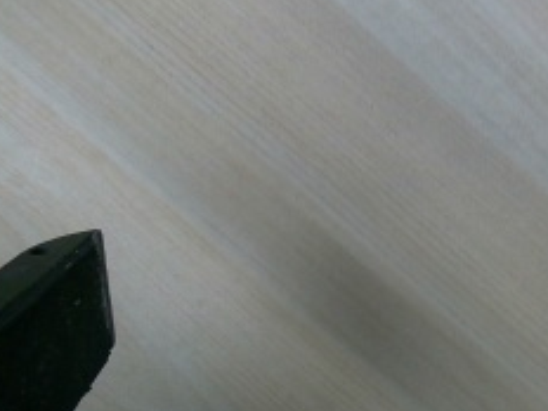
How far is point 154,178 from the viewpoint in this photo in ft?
0.533

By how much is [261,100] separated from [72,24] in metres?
0.062

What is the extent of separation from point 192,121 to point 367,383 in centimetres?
9.9

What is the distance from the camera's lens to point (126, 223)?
16.3cm

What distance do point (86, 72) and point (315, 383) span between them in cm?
12.0

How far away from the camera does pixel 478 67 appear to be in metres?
0.156

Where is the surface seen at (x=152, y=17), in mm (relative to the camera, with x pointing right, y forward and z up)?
(-37, 160, 57)

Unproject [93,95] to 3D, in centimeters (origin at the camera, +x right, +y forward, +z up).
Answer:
(-5.5, 16.2, 3.4)

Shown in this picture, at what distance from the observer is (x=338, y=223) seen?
16.0 centimetres

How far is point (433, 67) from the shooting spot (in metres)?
0.157

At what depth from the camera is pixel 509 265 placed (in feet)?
0.518

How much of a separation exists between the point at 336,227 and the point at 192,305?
5.1cm

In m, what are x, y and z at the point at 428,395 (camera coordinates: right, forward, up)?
(0.050, 0.161, -0.061)

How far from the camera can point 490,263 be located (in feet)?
0.519

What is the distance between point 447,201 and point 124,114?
10.4cm

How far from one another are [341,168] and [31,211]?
0.097 meters

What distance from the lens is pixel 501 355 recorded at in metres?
0.159

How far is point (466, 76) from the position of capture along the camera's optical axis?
15.6cm
